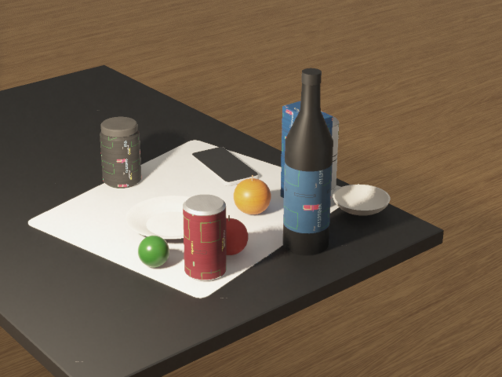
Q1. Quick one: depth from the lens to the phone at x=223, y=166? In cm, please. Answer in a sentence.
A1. That's 193 cm.

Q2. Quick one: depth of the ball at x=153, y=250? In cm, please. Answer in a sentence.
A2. That's 158 cm.

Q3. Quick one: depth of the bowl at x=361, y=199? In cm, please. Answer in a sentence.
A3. That's 181 cm.

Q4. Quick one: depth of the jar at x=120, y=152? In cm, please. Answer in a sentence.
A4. That's 182 cm.

